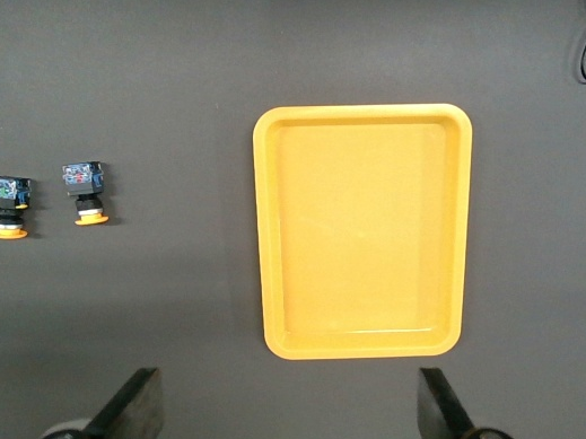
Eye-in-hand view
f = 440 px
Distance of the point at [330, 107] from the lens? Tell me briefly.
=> The distance between the lens and the point at [330, 107] is 52.3 cm.
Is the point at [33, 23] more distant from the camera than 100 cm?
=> no
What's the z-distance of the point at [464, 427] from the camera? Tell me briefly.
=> Measured from the camera, the point at [464, 427] is 11.1 cm away.
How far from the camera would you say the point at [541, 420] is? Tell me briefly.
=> Measured from the camera, the point at [541, 420] is 63.1 cm away.
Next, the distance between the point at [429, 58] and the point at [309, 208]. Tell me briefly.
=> The distance separating the point at [429, 58] and the point at [309, 208] is roughly 23.8 cm.
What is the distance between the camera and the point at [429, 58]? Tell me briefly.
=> The z-distance from the camera to the point at [429, 58] is 53.2 cm.
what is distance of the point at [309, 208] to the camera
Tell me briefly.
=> The camera sees the point at [309, 208] at a depth of 57.5 cm.
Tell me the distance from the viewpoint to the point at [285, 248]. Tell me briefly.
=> Looking through the camera, the point at [285, 248] is about 58.9 cm away.
